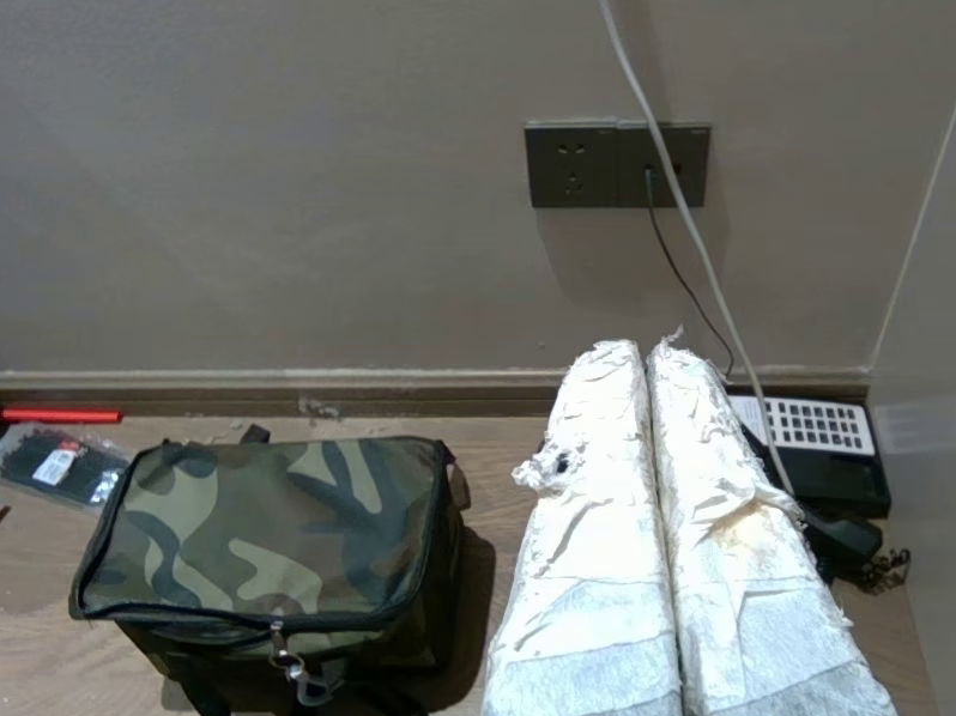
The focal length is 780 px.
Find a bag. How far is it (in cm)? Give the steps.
Position in the image: (267, 569)
Endpoints: (73, 589), (454, 613)
Size in the image = sqrt((454 - 73)**2 + (613 - 589)**2) = 382 px
True size ~ 33.9 cm
Distance from the camera = focal length * true size / size in the image = 780 * 33.9 / 382 = 69.2 cm
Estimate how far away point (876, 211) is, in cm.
79.2
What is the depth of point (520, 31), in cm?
66.3
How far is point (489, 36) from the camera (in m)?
0.667
